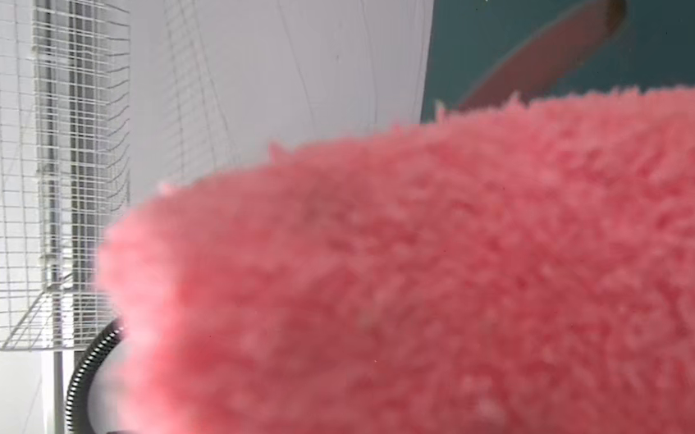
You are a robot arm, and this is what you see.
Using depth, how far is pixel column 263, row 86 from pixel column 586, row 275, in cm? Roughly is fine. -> approximately 74cm
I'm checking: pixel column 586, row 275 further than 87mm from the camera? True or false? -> false
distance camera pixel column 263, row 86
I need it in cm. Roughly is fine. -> approximately 76cm
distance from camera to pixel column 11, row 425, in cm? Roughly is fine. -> approximately 79cm
